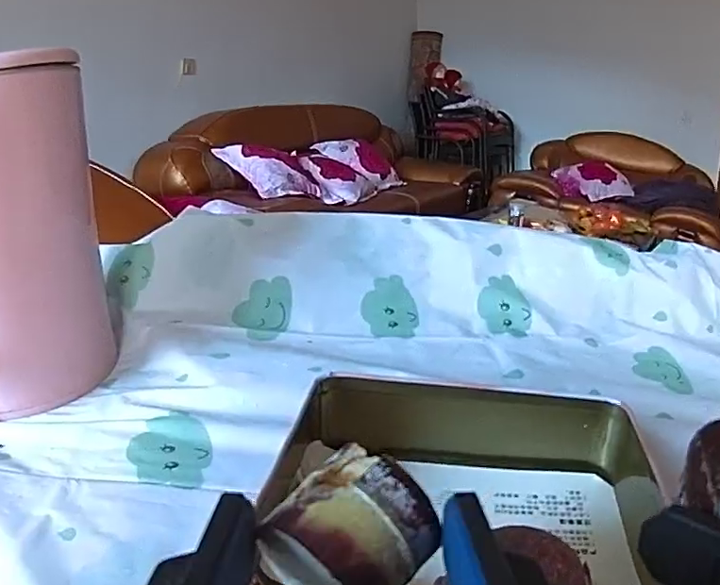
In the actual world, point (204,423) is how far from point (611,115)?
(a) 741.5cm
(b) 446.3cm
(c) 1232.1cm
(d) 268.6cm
(b) 446.3cm
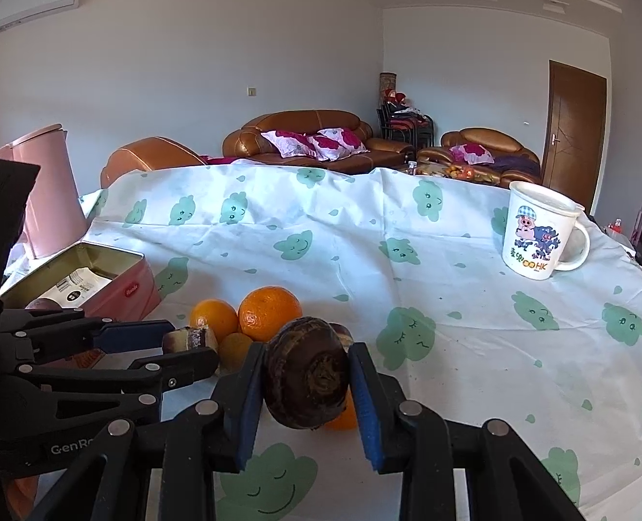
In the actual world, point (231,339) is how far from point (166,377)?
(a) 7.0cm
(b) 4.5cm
(a) 7.0cm
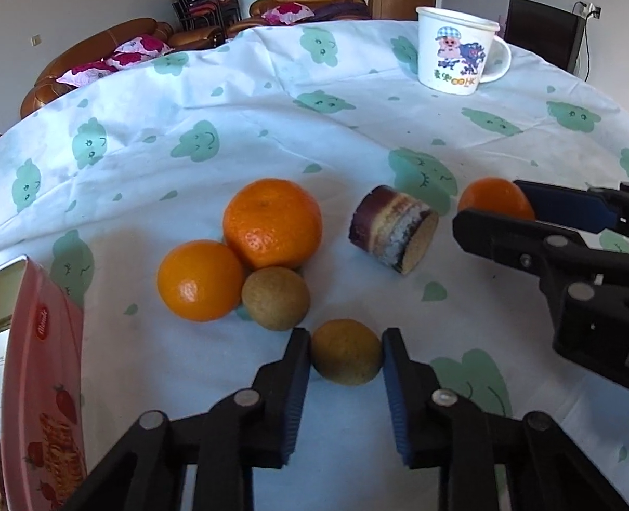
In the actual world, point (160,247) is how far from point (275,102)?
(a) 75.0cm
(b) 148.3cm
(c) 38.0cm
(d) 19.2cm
(d) 19.2cm
